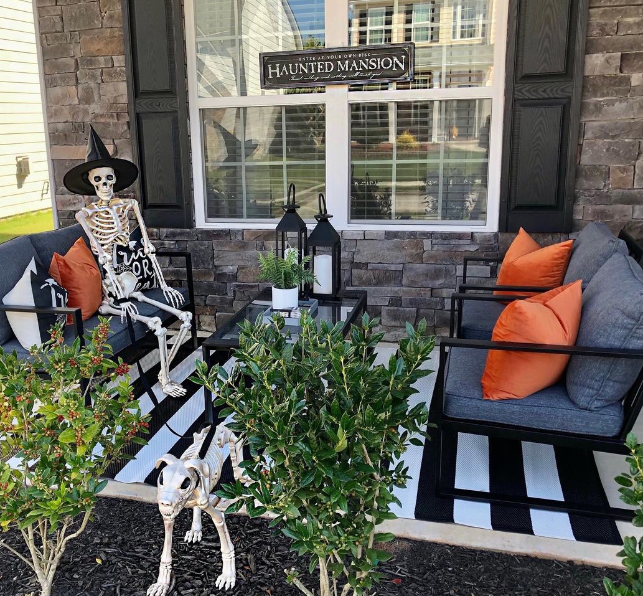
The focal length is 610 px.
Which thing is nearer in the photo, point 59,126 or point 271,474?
point 271,474

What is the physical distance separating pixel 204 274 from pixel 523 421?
286cm

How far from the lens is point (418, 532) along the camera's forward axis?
86.6 inches

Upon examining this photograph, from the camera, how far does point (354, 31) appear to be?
407 cm

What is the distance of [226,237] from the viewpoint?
4443 millimetres

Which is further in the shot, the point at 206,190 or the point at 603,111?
the point at 206,190

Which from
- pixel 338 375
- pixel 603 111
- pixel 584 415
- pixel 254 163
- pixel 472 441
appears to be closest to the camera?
pixel 338 375

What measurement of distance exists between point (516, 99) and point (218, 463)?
10.1ft

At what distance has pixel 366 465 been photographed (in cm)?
145

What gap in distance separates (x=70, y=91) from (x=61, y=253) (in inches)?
61.9

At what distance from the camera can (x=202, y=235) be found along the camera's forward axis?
4.47 meters

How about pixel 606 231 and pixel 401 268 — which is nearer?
pixel 606 231

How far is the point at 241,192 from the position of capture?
4475mm

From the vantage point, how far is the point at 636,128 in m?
3.69

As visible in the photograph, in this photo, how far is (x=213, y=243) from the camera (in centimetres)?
447

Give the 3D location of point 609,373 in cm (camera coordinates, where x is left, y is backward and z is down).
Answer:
(-104, -220, 27)

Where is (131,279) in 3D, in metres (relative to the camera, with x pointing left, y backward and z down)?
(1.12, -3.57, -0.11)

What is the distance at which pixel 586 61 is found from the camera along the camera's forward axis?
368 cm

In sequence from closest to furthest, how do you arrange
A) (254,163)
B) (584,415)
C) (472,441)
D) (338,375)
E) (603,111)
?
(338,375)
(584,415)
(472,441)
(603,111)
(254,163)

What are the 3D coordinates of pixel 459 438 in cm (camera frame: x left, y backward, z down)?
(-66, -293, 68)

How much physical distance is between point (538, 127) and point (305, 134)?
1.55 metres

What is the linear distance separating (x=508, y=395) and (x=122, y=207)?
247cm

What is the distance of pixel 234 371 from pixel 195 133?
324 centimetres
